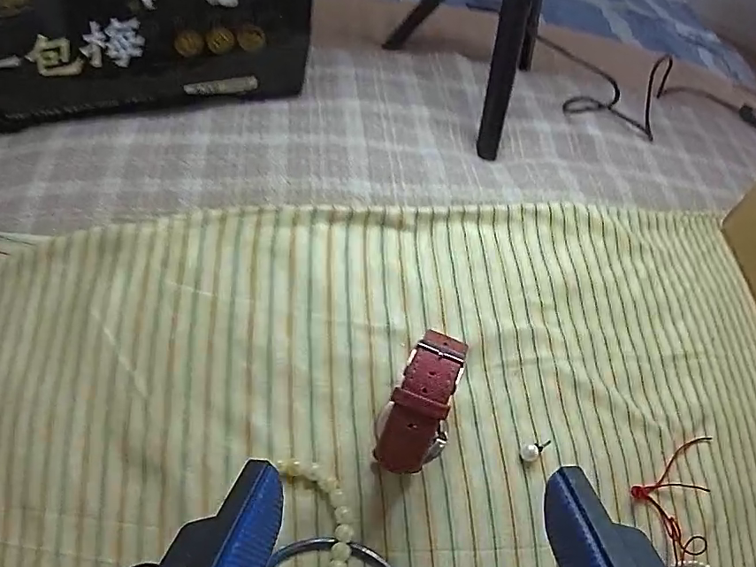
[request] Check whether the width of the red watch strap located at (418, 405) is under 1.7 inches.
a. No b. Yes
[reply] b. Yes
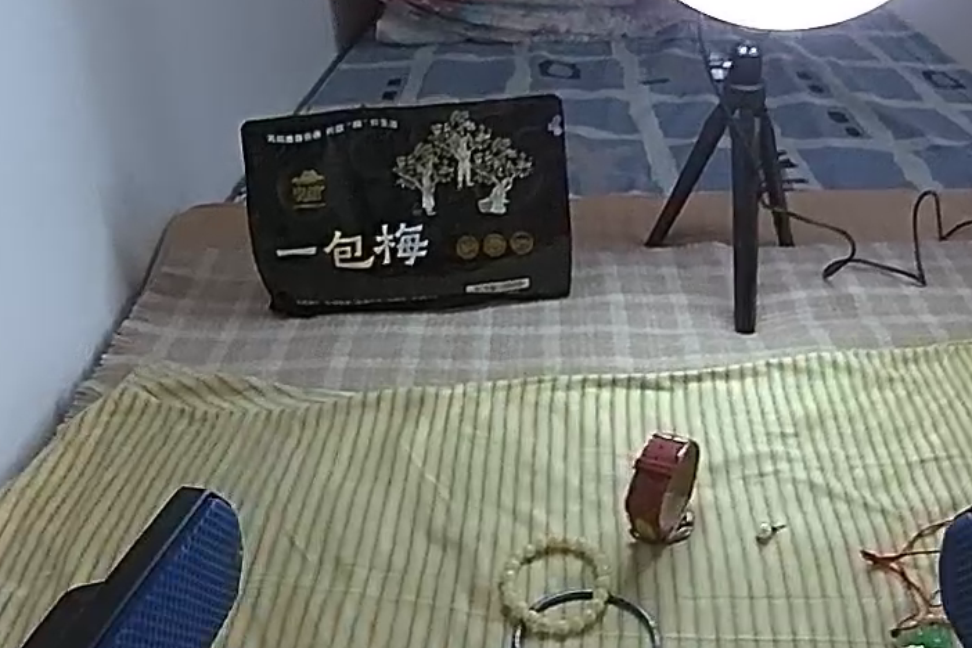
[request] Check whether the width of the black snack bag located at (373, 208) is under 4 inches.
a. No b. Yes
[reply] a. No
